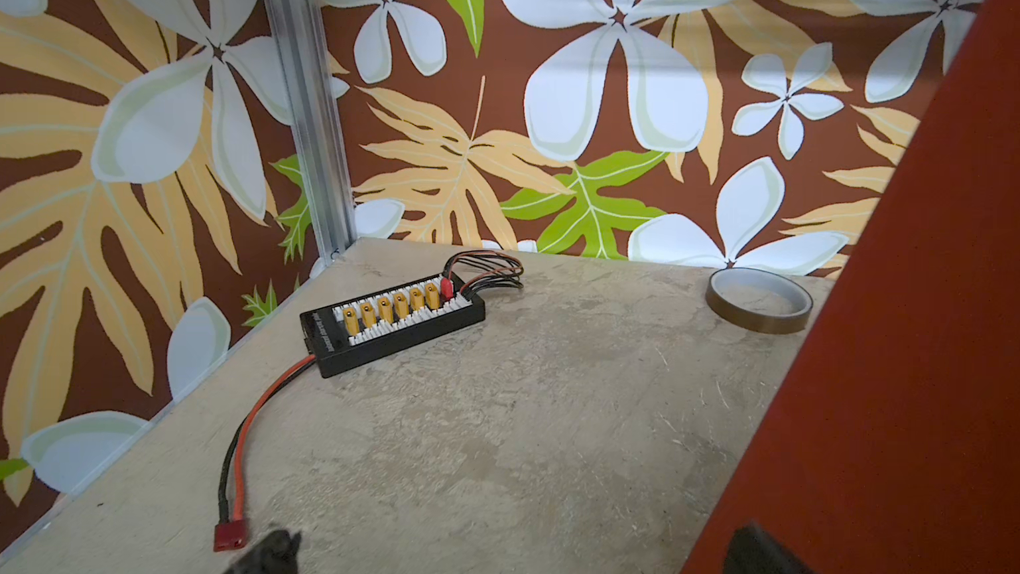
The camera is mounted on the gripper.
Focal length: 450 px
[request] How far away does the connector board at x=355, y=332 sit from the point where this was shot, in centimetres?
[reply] 35.0
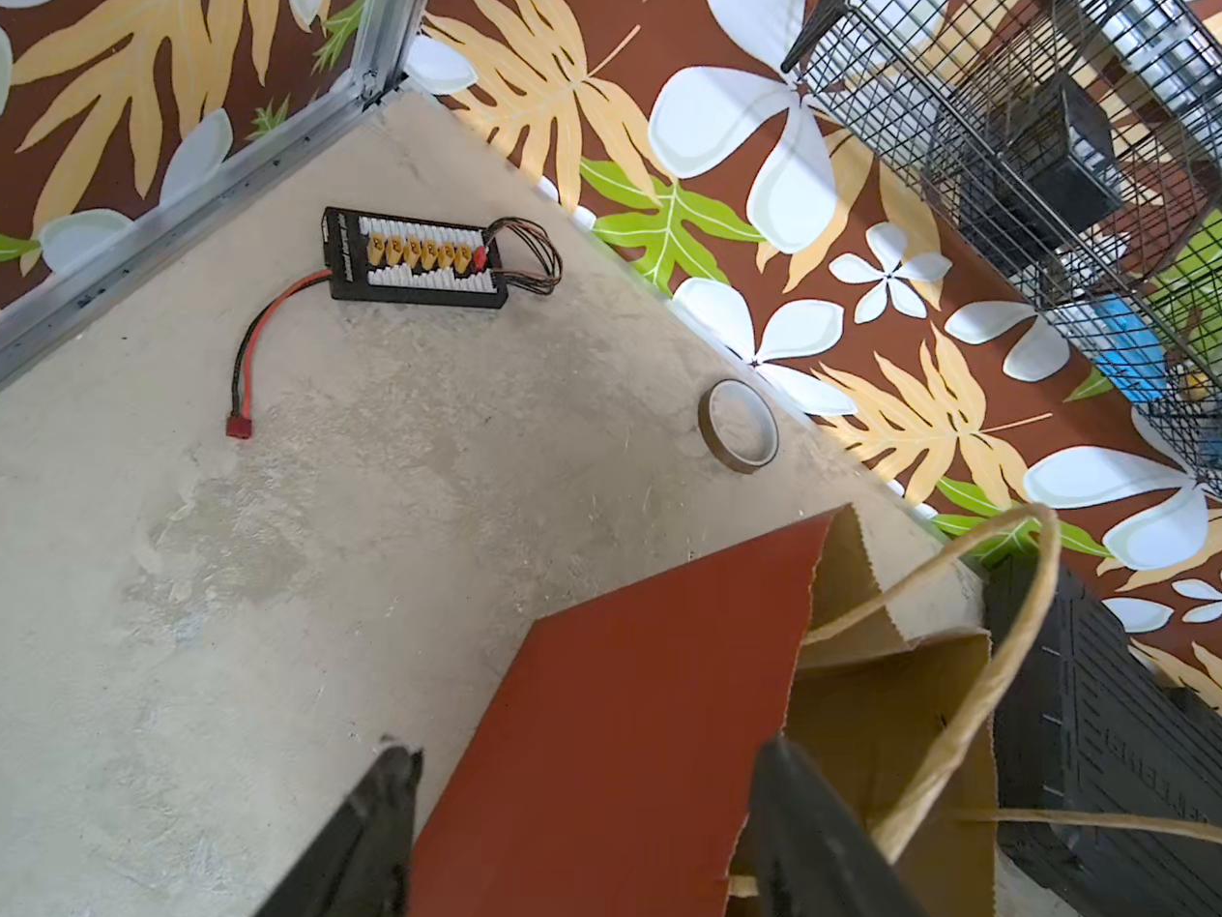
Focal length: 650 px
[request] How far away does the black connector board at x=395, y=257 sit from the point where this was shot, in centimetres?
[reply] 50.0
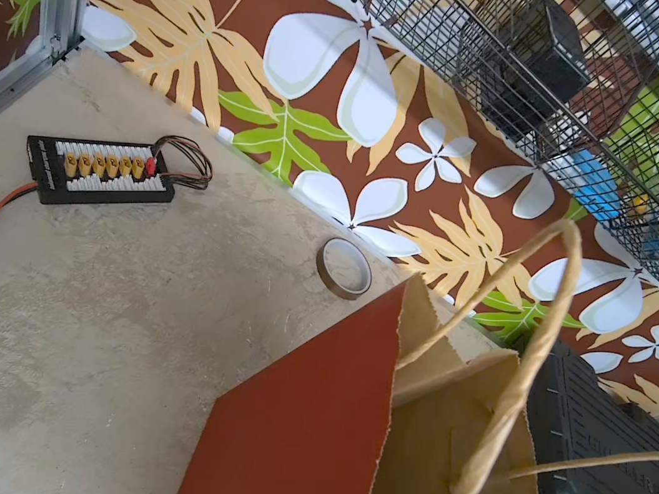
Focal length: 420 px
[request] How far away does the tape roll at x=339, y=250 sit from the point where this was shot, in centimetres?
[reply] 61.6
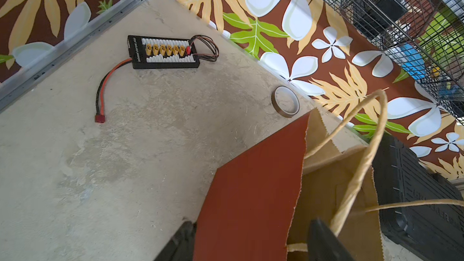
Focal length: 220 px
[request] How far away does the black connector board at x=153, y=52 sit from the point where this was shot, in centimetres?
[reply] 45.7
